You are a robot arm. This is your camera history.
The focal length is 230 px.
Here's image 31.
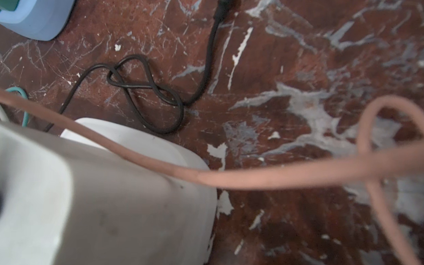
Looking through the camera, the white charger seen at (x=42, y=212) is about 3.6 cm away.
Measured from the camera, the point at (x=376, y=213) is 9.4 cm away.
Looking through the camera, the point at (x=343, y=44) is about 11.1 cm away.
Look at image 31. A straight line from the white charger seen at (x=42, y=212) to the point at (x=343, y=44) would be 12.3 cm long.
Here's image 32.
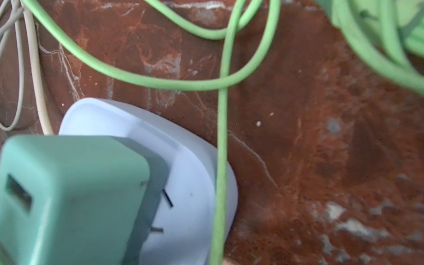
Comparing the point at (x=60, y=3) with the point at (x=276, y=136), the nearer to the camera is the point at (x=276, y=136).
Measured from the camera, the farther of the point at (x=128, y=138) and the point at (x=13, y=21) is the point at (x=13, y=21).
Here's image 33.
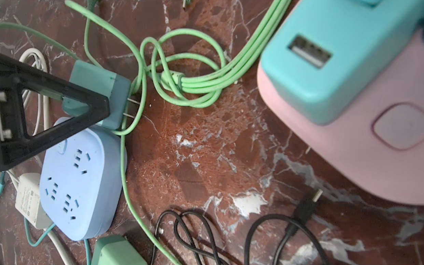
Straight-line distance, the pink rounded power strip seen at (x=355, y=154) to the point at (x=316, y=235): 5.4 cm.
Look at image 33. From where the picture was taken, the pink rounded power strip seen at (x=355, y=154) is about 10.8 cm away.
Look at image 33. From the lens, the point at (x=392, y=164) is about 10.3 cm away.
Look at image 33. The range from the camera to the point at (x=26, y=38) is 33.5 cm.
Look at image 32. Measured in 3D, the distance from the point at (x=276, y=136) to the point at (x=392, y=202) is 4.3 cm.
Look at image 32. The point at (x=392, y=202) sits 8.9 cm from the camera.
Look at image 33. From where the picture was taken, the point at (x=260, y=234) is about 15.0 cm away.
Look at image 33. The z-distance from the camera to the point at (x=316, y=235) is 13.7 cm.
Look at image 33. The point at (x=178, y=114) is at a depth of 18.9 cm.
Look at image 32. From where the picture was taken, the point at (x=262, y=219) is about 10.4 cm away.
